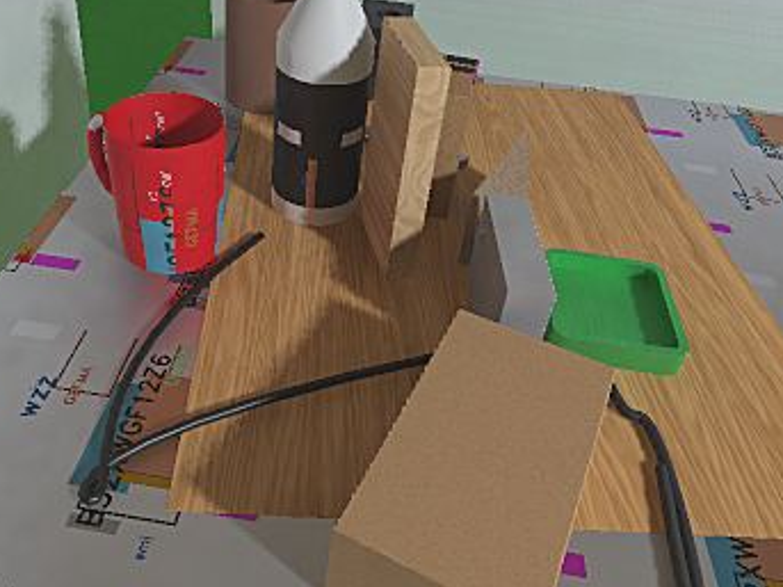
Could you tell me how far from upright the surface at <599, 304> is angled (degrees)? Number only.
90
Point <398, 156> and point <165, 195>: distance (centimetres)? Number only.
14
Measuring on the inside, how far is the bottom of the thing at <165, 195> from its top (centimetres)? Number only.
9
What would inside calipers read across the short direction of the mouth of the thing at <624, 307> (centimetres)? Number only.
7
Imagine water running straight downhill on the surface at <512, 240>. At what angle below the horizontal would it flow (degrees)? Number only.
0
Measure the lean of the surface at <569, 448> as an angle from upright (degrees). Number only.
90
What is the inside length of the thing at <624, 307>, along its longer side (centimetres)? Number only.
8
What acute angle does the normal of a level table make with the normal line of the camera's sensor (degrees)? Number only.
50
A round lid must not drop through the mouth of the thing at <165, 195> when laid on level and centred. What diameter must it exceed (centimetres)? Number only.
7
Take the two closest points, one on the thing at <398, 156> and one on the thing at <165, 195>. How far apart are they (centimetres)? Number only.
10
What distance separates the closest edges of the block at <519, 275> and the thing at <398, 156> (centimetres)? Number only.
4
